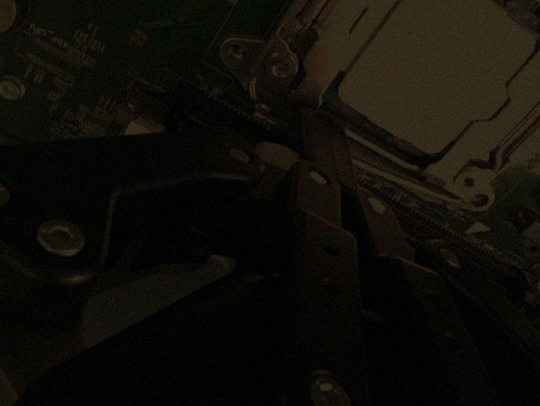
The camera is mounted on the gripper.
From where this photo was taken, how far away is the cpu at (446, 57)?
~138mm
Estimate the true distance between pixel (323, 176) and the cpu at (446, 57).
~50mm
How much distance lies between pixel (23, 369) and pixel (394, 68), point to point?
~113mm
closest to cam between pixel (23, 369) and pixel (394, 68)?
pixel (23, 369)
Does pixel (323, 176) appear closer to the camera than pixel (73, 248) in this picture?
no
